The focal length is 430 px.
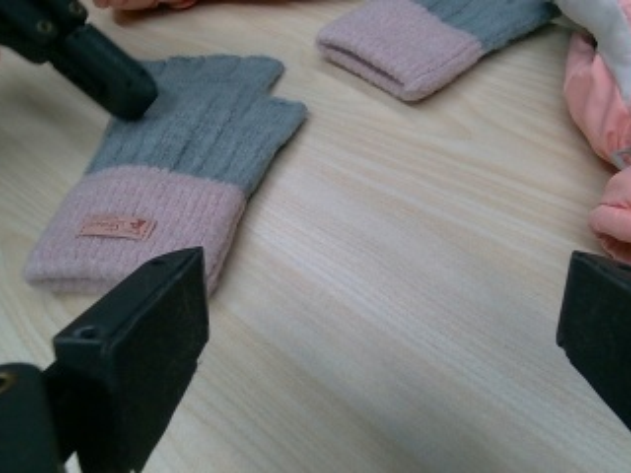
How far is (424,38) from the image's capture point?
22.3cm

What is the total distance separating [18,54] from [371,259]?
17.8 centimetres

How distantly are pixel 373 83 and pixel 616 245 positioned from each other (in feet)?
0.467

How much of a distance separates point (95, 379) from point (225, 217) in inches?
4.81

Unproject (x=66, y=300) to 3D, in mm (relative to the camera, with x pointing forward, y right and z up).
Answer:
(180, -101, -26)

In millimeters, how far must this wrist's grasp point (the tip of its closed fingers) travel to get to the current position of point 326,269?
60

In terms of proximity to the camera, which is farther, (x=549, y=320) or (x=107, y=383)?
(x=549, y=320)

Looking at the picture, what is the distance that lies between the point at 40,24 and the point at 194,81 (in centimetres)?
7.4

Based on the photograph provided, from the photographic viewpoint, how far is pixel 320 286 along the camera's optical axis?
0.545 feet

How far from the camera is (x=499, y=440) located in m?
0.127

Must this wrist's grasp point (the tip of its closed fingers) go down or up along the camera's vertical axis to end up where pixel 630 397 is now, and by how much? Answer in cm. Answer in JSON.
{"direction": "down", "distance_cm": 1.9}

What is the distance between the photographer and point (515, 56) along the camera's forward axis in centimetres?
22.8

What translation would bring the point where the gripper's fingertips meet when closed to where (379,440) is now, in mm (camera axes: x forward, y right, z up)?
(21, 5, -55)

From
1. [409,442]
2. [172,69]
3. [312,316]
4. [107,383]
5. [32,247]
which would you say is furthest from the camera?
[172,69]

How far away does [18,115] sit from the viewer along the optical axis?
260mm

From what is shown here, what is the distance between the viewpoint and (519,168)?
18.4cm

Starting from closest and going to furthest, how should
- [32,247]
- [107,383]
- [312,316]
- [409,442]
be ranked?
1. [107,383]
2. [409,442]
3. [312,316]
4. [32,247]

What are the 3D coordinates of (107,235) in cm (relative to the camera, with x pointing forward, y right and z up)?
(17.8, -8.4, 0.0)

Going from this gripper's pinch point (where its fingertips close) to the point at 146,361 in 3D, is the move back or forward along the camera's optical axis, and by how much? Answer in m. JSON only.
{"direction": "back", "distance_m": 0.039}

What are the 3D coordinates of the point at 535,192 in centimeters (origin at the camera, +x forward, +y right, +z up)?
(17.6, 9.3, 1.9)

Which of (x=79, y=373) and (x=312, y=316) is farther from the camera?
(x=312, y=316)

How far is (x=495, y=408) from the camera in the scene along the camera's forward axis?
0.132 m

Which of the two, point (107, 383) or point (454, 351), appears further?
point (454, 351)

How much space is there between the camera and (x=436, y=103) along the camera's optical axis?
0.216 m

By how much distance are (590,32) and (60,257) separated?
0.243m

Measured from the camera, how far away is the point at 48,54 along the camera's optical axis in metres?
0.193

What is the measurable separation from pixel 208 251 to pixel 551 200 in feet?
0.466
